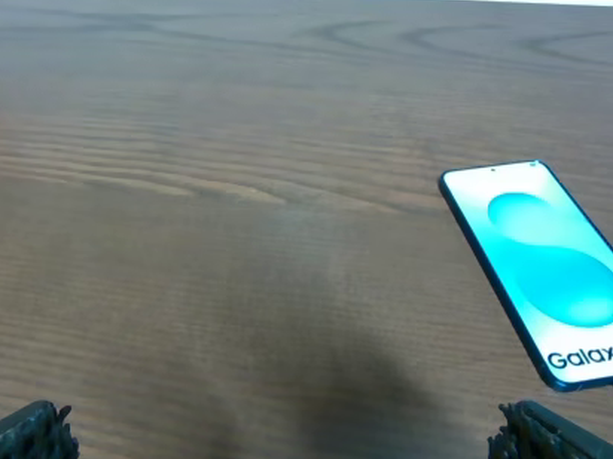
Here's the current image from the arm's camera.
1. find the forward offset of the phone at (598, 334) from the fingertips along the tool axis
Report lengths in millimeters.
~128 millimeters
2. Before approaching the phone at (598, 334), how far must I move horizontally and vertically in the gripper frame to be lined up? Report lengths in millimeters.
right 161 millimeters, down 66 millimeters
